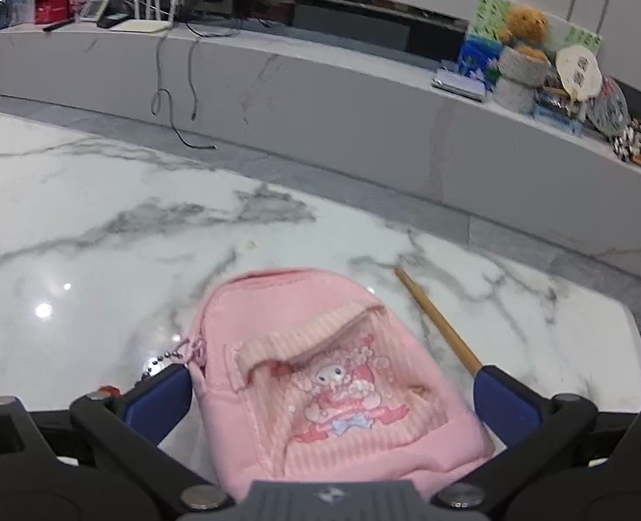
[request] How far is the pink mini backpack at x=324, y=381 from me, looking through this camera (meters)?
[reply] About 0.127 meters
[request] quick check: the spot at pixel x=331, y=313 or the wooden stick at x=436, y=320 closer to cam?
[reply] The spot at pixel x=331, y=313
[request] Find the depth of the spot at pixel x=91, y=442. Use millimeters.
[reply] About 71 millimeters
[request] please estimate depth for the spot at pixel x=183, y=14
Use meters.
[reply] About 1.282 meters
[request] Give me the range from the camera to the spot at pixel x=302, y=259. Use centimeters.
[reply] About 24.8 centimeters
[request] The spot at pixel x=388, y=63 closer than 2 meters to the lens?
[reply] Yes
